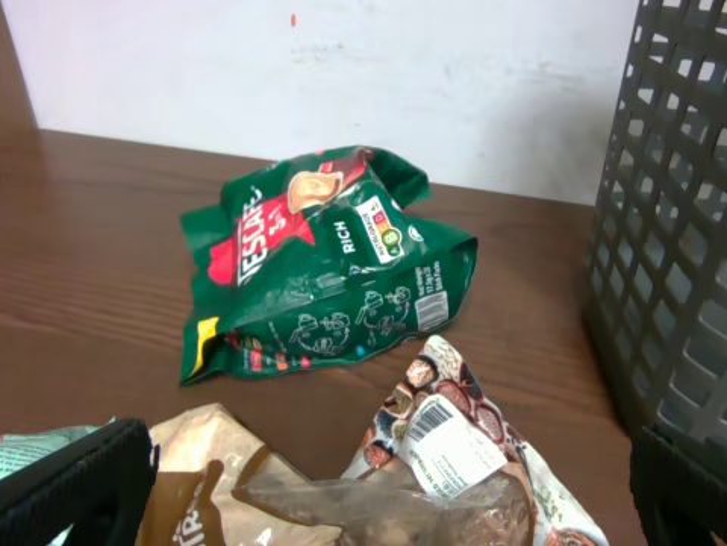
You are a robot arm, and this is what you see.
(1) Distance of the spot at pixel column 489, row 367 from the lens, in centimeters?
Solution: 35.2 cm.
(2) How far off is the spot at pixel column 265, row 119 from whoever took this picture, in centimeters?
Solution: 62.3 cm.
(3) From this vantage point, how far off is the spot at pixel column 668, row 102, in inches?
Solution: 10.3 in.
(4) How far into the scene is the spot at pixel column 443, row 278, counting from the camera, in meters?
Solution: 0.333 m.
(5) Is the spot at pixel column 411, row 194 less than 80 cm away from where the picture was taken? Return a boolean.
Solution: True
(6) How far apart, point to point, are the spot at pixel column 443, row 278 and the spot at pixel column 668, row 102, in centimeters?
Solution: 16.7 cm.
